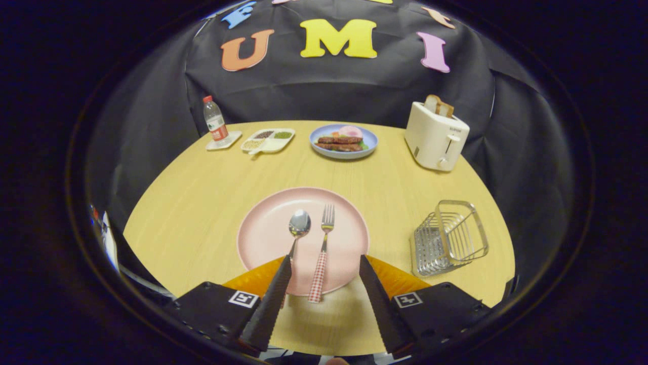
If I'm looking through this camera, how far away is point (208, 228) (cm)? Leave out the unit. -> 24.7
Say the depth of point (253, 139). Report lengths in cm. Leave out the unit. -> 49.3
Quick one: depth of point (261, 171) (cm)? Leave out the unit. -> 38.7
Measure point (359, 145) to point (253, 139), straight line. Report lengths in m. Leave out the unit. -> 0.350
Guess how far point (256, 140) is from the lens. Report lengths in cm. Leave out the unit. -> 48.8
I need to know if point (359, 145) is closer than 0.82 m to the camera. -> Yes.
